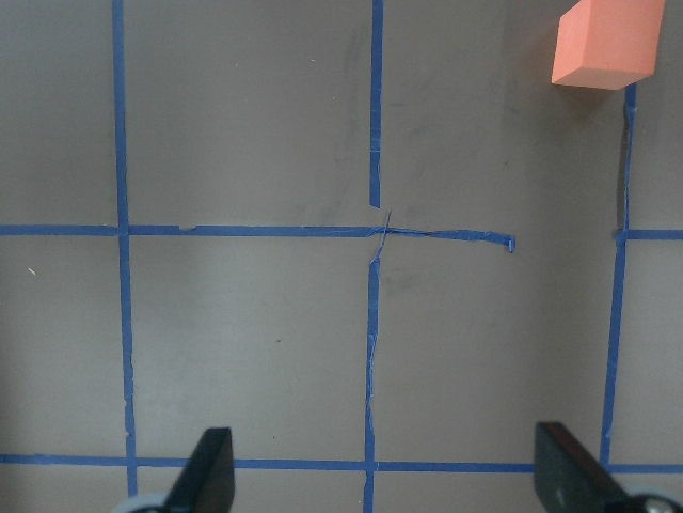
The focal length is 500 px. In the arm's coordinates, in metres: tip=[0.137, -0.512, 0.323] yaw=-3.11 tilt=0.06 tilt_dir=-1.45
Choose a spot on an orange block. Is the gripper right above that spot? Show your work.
Orange block: pixel (608, 37)
Where the gripper would land: (361, 301)
Error right in the picture: about 0.201 m
Error up in the picture: about 0.219 m
Picture right, in the arm's axes = (cos(yaw), sin(yaw)) = (cos(-3.11), sin(-3.11)) = (-1.000, -0.032)
Picture up, in the arm's axes = (-sin(yaw), cos(yaw)) = (0.032, -1.000)
Move = error right * picture right + error up * picture up = 0.201 * (-1.000, -0.032) + 0.219 * (0.032, -1.000) = (-0.194, -0.225) m
Goal = tip + move = (0.137, -0.512) + (-0.194, -0.225) = (-0.057, -0.737) m
Length of the move = sqrt((-0.194)^2 + (-0.225)^2) = 0.297 m
Lined up (within 0.02 m)? 0.297 >= 0.02, so no
